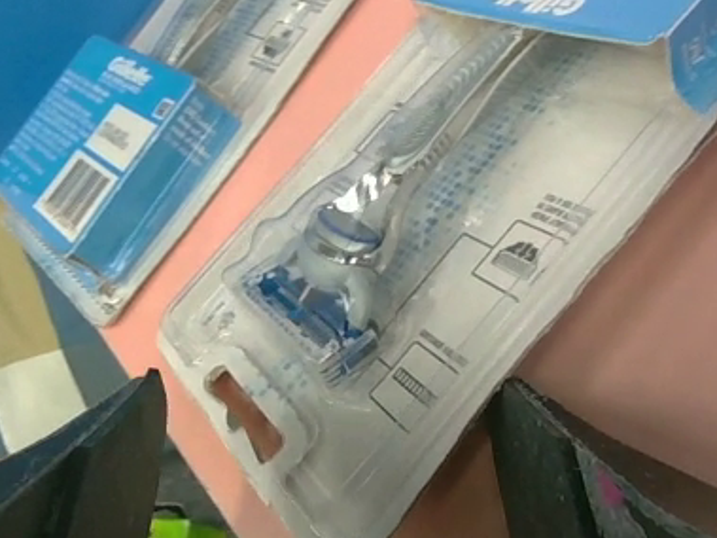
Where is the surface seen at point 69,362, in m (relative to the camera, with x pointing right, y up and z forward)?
(-0.261, -0.085, 0.657)

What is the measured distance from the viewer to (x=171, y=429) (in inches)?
7.91

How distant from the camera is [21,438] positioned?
68.1 cm

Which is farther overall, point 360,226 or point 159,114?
point 159,114

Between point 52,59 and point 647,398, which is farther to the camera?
point 52,59

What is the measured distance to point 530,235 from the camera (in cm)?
15.6

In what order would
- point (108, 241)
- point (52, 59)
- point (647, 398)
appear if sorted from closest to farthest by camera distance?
point (647, 398)
point (108, 241)
point (52, 59)

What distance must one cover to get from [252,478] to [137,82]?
148mm

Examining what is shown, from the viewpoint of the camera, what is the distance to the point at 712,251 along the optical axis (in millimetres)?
152

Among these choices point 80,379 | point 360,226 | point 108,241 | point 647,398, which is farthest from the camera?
point 80,379

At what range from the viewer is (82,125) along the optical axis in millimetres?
255

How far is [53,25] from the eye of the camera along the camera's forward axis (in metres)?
0.289

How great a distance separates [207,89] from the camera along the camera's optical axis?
23.4 centimetres

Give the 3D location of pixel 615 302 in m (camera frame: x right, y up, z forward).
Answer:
(0.054, -0.007, 0.156)

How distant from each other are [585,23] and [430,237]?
0.054 meters

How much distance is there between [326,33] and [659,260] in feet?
0.443

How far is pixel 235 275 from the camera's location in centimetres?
19.0

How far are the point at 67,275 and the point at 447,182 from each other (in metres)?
0.145

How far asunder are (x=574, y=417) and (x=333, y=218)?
7.6 centimetres

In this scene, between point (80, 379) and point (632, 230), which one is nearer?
point (632, 230)

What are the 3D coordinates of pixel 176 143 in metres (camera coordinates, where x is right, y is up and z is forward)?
(-0.057, 0.040, 0.232)

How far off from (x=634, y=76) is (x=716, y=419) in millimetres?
72

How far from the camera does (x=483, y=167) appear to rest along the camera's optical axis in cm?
16.8
